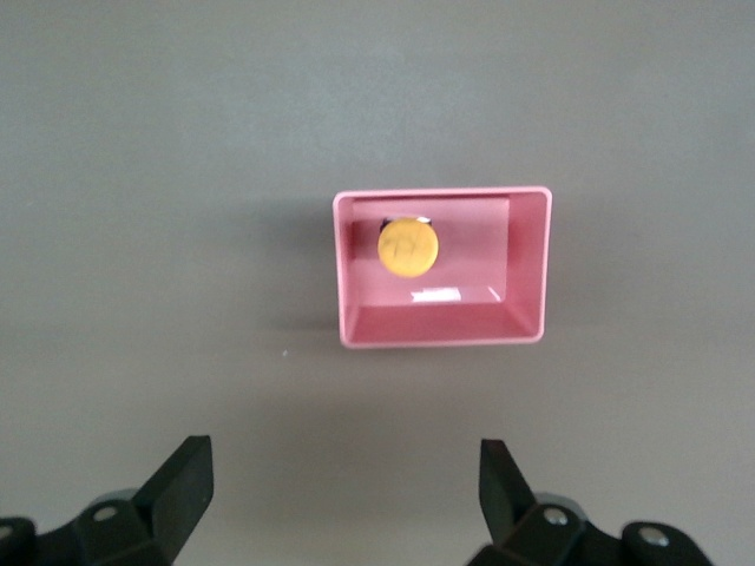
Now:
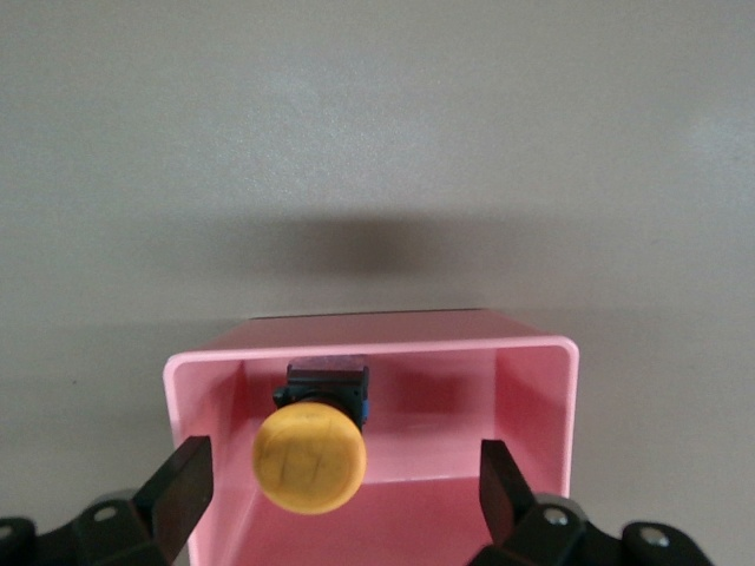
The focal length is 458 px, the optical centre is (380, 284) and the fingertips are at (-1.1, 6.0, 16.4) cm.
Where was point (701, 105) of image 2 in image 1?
[643, 61]
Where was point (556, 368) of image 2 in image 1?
[538, 208]
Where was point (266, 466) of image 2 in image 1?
[386, 248]
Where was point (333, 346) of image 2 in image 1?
[418, 189]
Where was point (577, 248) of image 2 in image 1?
[562, 153]
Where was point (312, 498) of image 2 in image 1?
[410, 266]
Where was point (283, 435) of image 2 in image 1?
[396, 232]
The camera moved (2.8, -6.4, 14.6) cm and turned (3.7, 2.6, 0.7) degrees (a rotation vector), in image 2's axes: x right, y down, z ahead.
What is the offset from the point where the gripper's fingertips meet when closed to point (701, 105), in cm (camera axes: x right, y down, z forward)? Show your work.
Match in image 1: (643, 61)
Lens distortion: small
Without the rotation = (643, 61) rotated by (-3.7, -2.6, -0.7) degrees = (607, 98)
Parallax in x = 607 - 701 = -94 px
Pixels from centre = 607 - 380 = 227 px
Depth = (focal length × move right - pixels from centre × move ahead) / parallax = (458 × 2.8 - 227 × 14.6) / (-94) = (1282.4 - 3314.2) / (-94) = -2031.8 / (-94) = 21.6 cm
Right of the camera ≈ 15.3 cm
Down from the camera ≈ -8.6 cm
From the fingertips = (right, down, depth) - fingertips = (15.3, -8.6, 21.6) - (-1.1, 6.0, 16.4) = (16.4, -14.6, 5.2) cm
Between the fingers? no
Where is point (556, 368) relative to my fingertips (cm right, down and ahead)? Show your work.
Match in image 1: (538, 208)
Lens distortion: small
Without the rotation = (538, 208) rotated by (-3.7, -2.6, -0.7) degrees = (513, 237)
Parallax in y = 237 - 368 = -131 px
Pixels from centre = 237 - 284 = -47 px
Depth = (focal length × move down - pixels from centre × move ahead) / parallax = (458 × (-6.4) - (-47) × 14.6) / (-131) = (-2931.2 - (-686.2)) / (-131) = -2245 / (-131) = 17.1 cm
Right of the camera = (x - centre x) × depth / focal length = (556 - 380) × 17.1 / 458 = 6.6 cm
Down from the camera = (y - centre y) × depth / focal length = (368 - 284) × 17.1 / 458 = 3.1 cm
From the fingertips = (right, down, depth) - fingertips = (6.6, 3.1, 17.1) - (-1.1, 6.0, 16.4) = (7.7, -2.9, 0.7) cm
Between the fingers? no
